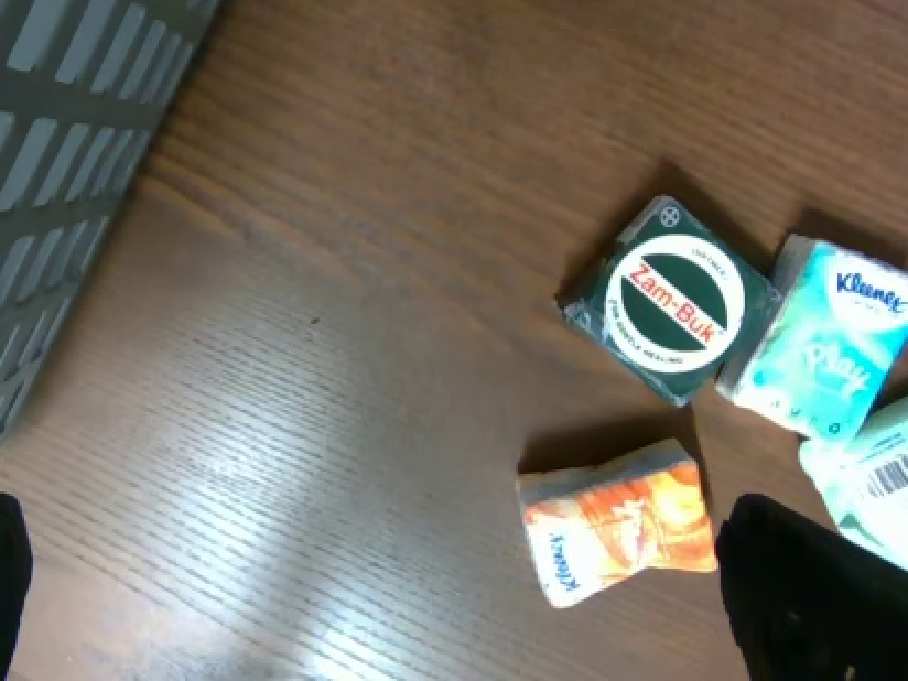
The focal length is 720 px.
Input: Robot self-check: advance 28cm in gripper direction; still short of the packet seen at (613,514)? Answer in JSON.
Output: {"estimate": false}
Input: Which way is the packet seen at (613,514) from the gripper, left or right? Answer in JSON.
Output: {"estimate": "right"}
